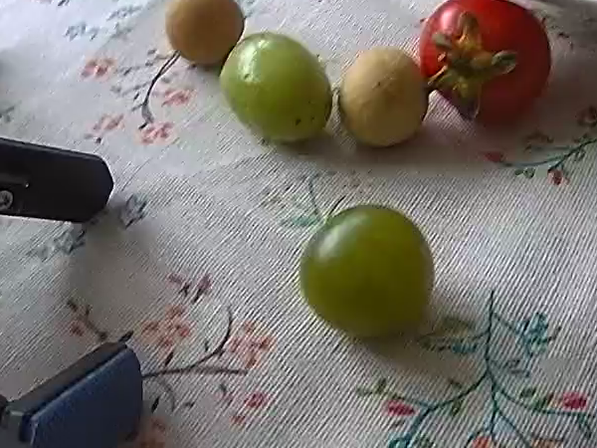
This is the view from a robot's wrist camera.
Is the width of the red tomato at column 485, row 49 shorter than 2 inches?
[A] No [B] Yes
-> B
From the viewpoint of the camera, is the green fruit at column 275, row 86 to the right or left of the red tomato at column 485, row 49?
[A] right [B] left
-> B
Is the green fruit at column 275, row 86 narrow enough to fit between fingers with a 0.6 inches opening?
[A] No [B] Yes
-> A
